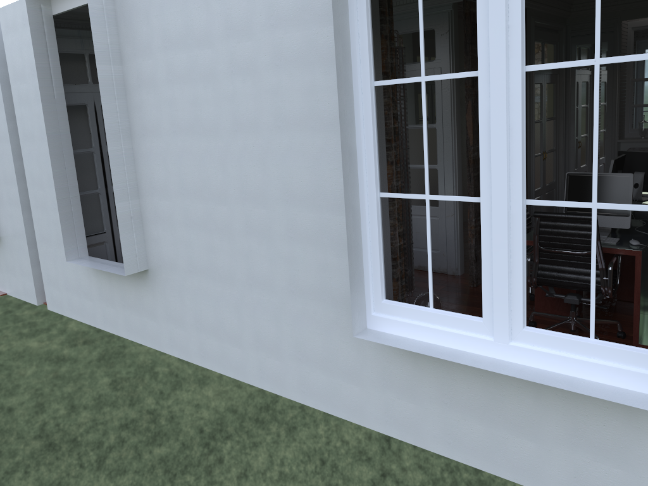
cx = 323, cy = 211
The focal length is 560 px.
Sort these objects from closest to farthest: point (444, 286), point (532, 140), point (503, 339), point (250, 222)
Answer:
1. point (503, 339)
2. point (250, 222)
3. point (444, 286)
4. point (532, 140)

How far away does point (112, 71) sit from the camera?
416 centimetres

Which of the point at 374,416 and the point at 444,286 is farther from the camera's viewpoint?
the point at 444,286

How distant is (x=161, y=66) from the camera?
3909 millimetres

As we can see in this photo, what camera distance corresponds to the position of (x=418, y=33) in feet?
19.0

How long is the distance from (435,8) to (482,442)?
4246mm

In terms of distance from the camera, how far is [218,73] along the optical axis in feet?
11.7

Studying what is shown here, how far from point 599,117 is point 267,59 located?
287 inches

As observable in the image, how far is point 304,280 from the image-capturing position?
3.41 metres

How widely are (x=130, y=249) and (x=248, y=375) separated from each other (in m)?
1.37

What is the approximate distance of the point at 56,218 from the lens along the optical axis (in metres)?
5.36

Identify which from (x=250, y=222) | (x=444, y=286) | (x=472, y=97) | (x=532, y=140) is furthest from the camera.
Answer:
(x=532, y=140)

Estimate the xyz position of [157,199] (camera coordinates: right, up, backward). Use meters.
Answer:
(-1.26, 0.09, -4.23)

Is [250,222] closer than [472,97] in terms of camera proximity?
Yes

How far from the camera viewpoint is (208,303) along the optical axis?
4.07 metres

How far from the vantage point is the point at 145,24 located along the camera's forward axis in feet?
12.9

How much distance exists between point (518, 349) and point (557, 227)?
1.77 metres

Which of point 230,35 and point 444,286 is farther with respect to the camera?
point 444,286

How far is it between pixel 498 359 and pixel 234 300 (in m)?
1.95

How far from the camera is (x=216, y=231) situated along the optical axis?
3860 millimetres

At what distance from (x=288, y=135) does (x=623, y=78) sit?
225 inches

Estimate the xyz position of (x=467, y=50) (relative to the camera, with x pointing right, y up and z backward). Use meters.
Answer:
(1.33, 1.49, -5.19)

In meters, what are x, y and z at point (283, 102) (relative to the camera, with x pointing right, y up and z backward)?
(-0.24, 0.63, -3.26)
